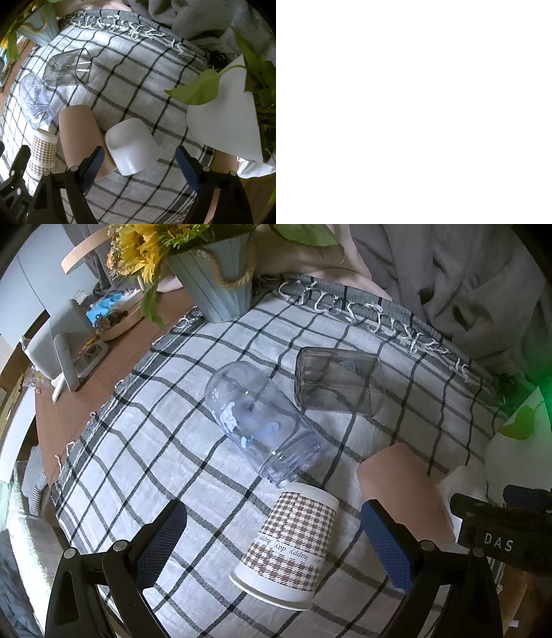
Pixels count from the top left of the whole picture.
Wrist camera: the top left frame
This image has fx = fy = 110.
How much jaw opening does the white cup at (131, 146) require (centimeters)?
6.0 cm.
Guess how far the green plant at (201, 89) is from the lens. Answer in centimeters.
7.9 cm.
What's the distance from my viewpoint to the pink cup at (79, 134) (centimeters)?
12.1 cm.
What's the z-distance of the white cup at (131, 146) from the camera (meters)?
0.125 m.
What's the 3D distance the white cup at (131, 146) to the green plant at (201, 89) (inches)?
3.9 in.
